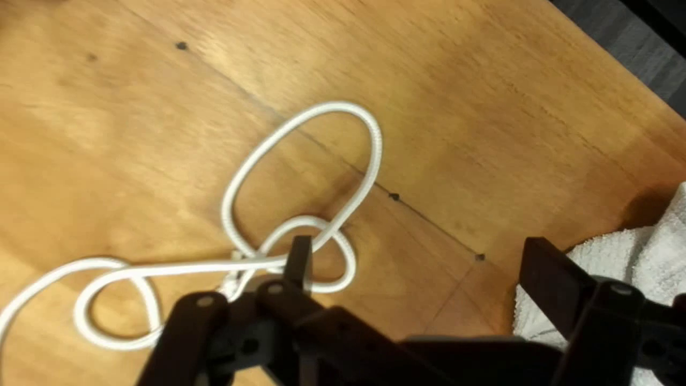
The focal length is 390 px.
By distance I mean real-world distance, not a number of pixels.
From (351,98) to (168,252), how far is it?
14.0 centimetres

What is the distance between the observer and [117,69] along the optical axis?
0.212m

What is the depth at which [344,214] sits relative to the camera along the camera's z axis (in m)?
0.233

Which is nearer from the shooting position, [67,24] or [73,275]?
[67,24]

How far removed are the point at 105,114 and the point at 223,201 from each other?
0.078 meters

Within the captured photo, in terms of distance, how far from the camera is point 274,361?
4.53 inches

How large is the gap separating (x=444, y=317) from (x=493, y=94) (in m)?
0.142

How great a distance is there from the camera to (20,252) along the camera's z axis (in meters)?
0.223

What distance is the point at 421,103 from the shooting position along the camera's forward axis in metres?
0.230

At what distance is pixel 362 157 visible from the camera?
0.232m

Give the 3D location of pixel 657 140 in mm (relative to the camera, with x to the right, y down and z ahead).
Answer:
(197, -35, 247)

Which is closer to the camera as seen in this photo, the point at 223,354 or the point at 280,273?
the point at 223,354

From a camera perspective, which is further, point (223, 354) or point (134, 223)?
point (134, 223)

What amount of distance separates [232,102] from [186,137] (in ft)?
0.108

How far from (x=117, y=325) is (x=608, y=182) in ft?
1.033

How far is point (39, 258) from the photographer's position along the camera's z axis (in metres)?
0.224

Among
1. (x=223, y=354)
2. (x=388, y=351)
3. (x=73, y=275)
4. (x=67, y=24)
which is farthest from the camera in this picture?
(x=73, y=275)

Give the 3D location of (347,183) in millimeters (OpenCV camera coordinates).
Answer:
(2, -7, 234)

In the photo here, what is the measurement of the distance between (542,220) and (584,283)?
135 mm

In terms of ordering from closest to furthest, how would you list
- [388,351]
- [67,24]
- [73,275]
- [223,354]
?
[388,351]
[223,354]
[67,24]
[73,275]

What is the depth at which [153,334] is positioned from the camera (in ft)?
0.775

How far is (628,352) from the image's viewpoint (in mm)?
83

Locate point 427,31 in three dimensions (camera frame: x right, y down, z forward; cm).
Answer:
(4.8, -9.3, 22.4)
